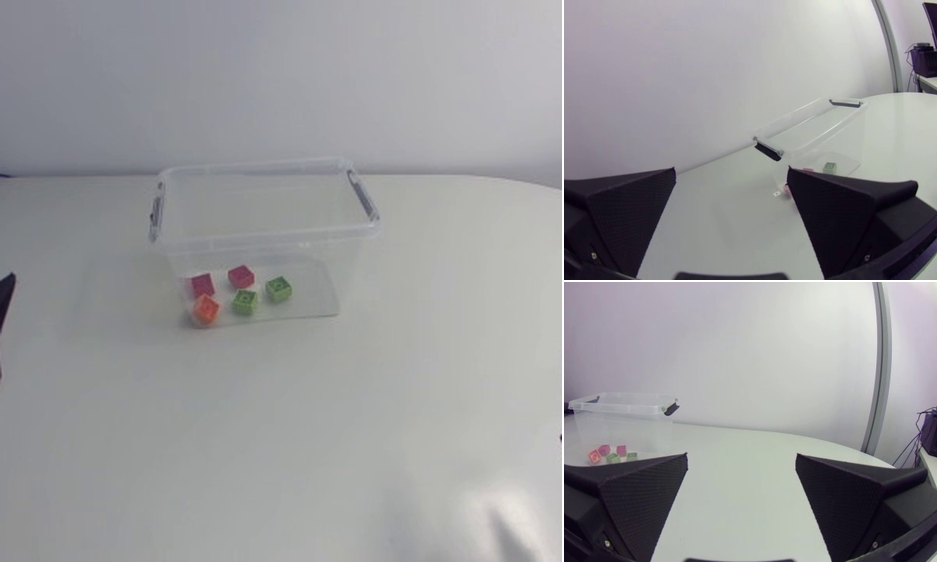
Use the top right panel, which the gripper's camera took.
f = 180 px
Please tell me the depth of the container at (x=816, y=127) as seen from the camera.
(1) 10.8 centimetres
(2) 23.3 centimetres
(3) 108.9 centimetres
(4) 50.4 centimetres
(4) 50.4 centimetres

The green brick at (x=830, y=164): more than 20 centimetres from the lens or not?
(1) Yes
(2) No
(1) Yes

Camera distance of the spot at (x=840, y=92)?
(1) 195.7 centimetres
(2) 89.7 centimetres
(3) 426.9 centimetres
(2) 89.7 centimetres

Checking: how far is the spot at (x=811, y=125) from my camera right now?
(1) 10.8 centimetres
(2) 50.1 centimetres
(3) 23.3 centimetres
(2) 50.1 centimetres

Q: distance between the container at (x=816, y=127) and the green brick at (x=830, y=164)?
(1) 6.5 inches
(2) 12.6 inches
(1) 6.5 inches

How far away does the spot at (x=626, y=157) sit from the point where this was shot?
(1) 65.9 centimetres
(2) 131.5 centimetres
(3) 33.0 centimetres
(1) 65.9 centimetres

